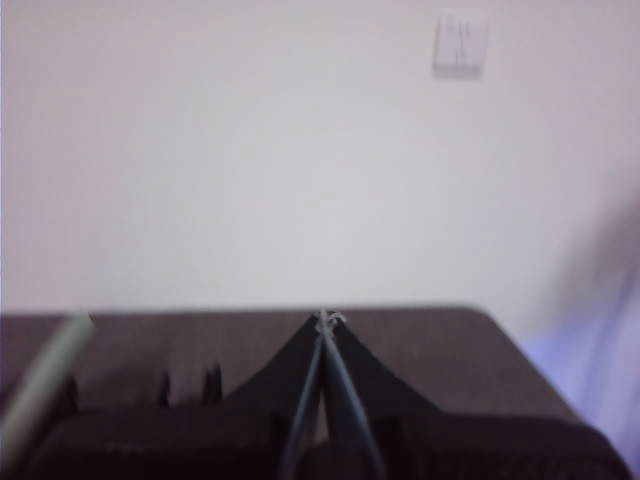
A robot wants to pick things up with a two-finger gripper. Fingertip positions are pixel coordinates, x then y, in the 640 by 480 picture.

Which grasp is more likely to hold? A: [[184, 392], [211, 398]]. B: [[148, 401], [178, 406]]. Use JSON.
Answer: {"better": "B", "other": "misses"}

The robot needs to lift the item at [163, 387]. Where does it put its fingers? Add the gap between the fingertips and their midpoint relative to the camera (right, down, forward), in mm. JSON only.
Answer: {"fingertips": [[156, 415], [174, 387]], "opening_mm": 54, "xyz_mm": [-209, 210, 584]}

